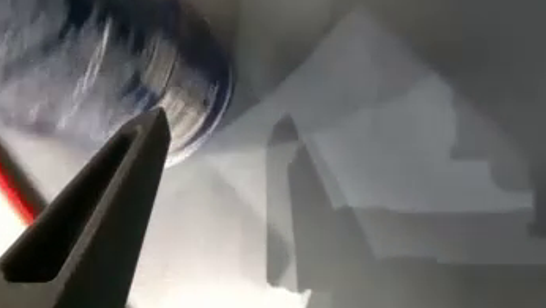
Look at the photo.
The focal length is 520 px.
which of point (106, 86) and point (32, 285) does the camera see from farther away point (106, 86)
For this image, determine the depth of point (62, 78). 131 mm
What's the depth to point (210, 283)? 197 mm
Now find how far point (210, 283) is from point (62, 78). 98 mm
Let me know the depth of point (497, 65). 185 mm
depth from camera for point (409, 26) 196 mm
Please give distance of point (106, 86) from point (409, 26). 115 mm
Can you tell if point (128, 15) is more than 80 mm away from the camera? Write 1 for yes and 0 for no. 1
